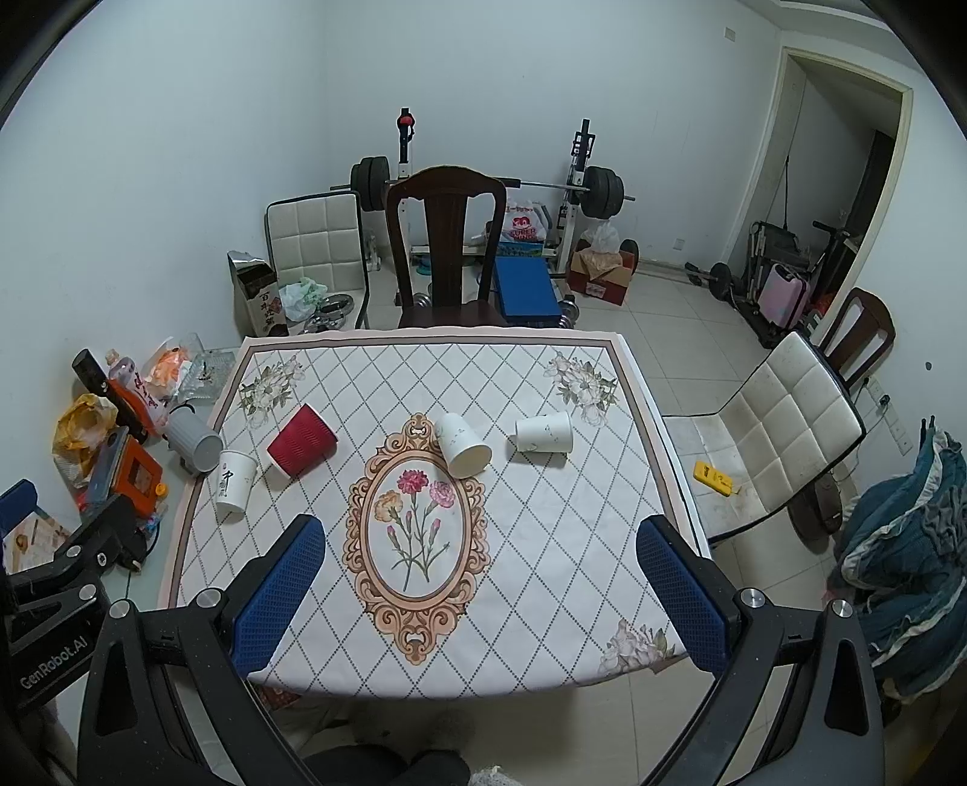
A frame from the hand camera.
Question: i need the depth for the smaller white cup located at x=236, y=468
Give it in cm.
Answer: approx. 50.3 cm

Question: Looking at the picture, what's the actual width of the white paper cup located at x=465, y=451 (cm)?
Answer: approx. 6.0 cm

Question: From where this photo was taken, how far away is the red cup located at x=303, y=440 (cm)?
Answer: approx. 54.1 cm

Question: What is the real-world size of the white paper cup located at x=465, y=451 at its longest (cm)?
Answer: approx. 10.5 cm

